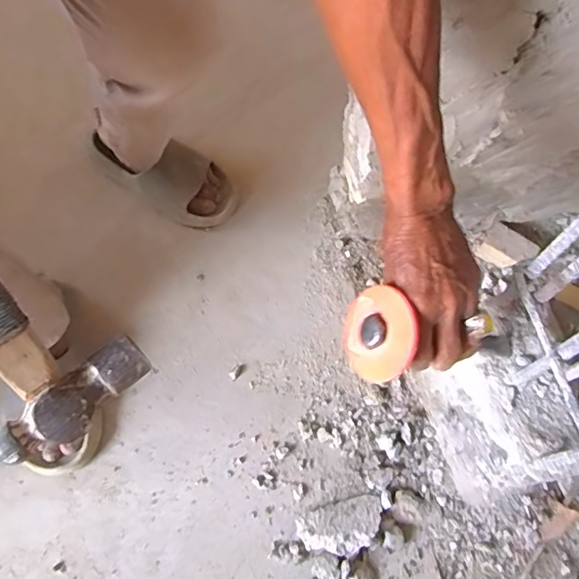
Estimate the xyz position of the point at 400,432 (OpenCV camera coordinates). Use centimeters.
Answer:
(14.8, 19.1, 67.3)

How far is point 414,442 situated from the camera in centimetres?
67.2

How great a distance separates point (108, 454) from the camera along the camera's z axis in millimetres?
664

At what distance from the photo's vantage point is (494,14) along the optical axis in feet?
1.425

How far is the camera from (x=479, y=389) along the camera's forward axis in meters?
0.534

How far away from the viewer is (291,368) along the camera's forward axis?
0.718m

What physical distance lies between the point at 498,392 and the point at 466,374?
5.1cm

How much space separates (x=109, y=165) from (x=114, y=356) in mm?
564

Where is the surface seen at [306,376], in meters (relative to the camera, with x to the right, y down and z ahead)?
(0.024, 0.124, 0.715)

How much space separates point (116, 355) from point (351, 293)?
47.8 centimetres

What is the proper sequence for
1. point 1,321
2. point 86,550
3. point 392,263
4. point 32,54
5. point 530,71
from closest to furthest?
1. point 1,321
2. point 392,263
3. point 530,71
4. point 86,550
5. point 32,54

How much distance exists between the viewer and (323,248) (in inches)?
31.44

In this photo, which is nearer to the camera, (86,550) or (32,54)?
(86,550)

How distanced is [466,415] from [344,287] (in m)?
0.262

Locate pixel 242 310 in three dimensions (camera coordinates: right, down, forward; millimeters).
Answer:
(-70, 32, 751)

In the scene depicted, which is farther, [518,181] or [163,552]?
[518,181]

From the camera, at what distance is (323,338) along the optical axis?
0.736 meters

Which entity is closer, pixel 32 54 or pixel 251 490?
pixel 251 490

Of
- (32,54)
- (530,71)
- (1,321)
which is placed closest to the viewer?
(1,321)

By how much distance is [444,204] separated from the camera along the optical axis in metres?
0.400

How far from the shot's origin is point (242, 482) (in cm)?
65.8

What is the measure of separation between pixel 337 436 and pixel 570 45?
20.33 inches

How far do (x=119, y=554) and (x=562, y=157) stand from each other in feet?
2.463
